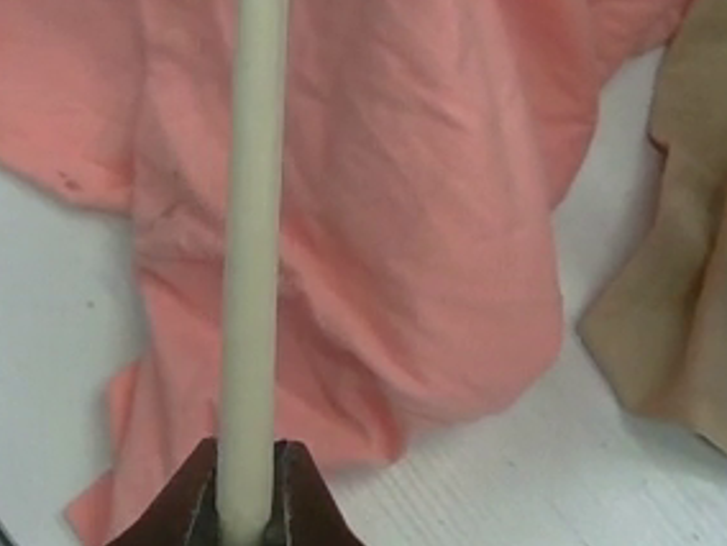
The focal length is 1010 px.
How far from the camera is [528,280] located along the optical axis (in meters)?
0.299

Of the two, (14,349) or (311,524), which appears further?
(14,349)

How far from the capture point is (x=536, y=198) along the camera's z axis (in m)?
0.310

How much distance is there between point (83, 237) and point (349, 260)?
11.8 cm

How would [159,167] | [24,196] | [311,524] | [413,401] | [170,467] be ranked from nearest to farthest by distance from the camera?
[311,524]
[413,401]
[170,467]
[159,167]
[24,196]

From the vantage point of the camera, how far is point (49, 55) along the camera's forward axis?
0.373m

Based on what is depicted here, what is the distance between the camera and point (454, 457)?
356 millimetres

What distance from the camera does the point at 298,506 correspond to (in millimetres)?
112

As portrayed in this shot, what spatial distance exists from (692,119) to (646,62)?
0.030 metres

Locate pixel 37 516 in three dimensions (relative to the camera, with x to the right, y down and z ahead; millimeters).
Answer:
(-111, 83, 330)

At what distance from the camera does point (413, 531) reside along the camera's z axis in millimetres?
347

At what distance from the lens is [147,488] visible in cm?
31.3

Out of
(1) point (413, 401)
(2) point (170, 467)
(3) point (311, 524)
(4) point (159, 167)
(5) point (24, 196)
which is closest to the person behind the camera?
(3) point (311, 524)

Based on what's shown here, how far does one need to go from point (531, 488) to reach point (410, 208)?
119 mm

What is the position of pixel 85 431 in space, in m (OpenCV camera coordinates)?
(-0.097, 0.055, 0.342)

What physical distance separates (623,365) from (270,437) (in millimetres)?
274

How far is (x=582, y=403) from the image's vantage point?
1.208ft

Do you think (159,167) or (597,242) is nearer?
(159,167)

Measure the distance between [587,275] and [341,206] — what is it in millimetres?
122

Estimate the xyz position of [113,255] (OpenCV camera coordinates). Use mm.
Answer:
(-91, -6, 361)

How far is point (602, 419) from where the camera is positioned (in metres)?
0.368

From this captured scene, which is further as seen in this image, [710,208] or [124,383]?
[710,208]

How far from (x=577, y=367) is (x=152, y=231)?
161 millimetres
